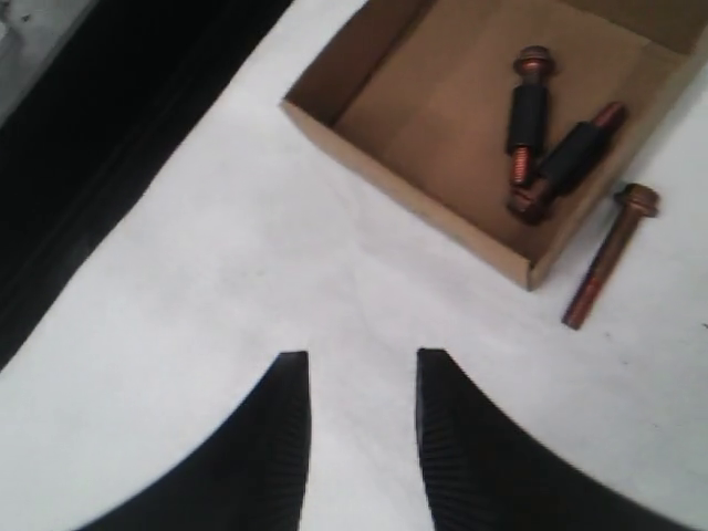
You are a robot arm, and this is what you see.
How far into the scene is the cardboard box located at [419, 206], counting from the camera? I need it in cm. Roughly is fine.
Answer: 26 centimeters
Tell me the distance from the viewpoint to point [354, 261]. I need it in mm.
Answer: 300 millimeters
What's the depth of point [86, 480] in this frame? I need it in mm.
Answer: 316 millimeters
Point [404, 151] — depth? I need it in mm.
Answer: 307 millimeters
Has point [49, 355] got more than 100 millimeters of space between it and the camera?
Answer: yes
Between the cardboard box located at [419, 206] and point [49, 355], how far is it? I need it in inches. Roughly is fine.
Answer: 10 inches
